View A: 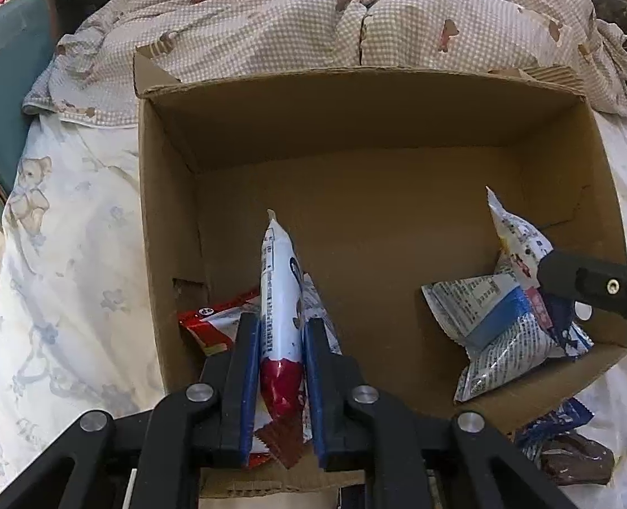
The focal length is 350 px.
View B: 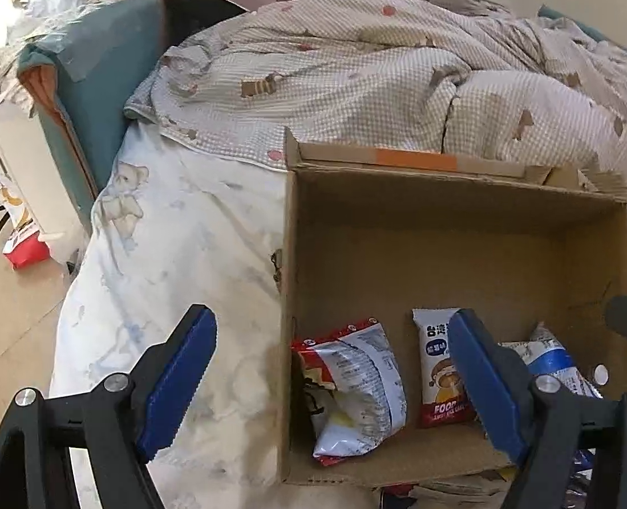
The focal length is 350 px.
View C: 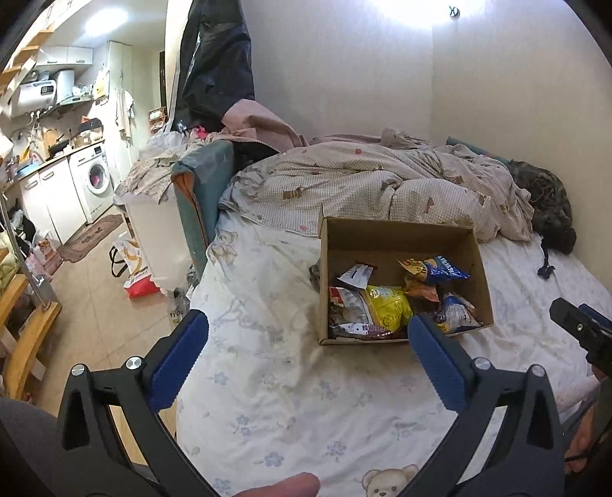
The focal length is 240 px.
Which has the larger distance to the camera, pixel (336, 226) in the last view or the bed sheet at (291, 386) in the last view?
pixel (336, 226) in the last view

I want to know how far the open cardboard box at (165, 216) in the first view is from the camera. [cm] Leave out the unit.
14.6

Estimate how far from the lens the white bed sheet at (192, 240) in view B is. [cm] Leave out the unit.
37.9

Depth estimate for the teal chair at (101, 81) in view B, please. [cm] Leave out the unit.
38.9

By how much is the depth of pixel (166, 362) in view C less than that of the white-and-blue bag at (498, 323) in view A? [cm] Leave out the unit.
12.4

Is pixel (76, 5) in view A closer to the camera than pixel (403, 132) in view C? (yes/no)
yes

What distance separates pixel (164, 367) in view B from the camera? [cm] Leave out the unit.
8.0

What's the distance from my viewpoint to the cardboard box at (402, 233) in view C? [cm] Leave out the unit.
38.8

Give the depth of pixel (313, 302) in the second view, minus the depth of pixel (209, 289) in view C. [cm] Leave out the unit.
-17.6

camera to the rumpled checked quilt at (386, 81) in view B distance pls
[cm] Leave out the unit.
45.6

